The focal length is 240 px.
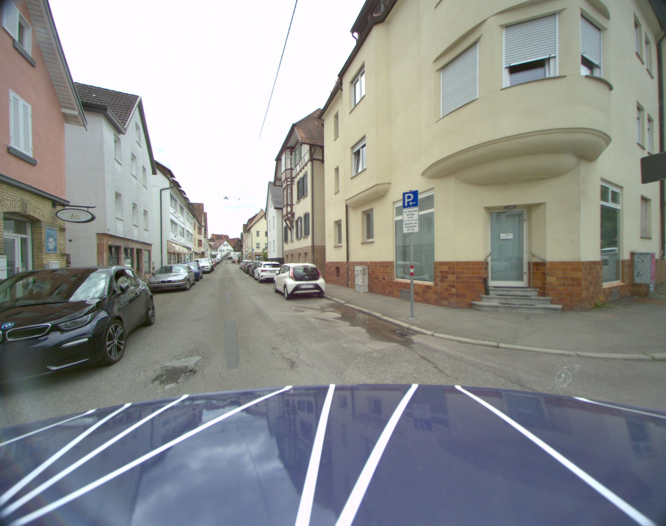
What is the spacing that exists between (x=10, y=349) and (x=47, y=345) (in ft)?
0.98

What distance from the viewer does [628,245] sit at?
775cm

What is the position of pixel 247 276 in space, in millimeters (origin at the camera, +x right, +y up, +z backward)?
(-8106, -1308, -23184)

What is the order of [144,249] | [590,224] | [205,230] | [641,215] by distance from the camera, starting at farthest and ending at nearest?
[205,230] > [144,249] > [641,215] > [590,224]

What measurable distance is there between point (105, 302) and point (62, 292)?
1.54 meters

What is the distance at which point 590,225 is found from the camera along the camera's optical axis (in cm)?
604

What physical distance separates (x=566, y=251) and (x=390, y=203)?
513 cm

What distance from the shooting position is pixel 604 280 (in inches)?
305

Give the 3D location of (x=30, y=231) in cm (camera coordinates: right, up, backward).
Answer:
(-995, 104, -803)

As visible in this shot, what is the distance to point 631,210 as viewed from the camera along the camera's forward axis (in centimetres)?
785

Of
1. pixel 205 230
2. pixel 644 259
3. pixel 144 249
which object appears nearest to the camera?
pixel 644 259

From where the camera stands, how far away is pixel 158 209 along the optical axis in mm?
24342

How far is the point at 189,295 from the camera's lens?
12260mm

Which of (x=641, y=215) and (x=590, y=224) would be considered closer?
(x=590, y=224)

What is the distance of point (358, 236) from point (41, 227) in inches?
451

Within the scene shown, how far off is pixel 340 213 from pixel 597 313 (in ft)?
33.4

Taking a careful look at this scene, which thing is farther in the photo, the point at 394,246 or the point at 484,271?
the point at 394,246

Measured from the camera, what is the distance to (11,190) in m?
7.04

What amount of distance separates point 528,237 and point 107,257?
1799 centimetres

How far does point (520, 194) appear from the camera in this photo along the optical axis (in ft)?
20.0

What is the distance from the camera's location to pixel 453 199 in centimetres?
660

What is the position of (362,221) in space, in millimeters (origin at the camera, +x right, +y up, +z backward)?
(1376, 1892, -11261)

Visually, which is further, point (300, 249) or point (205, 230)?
point (205, 230)
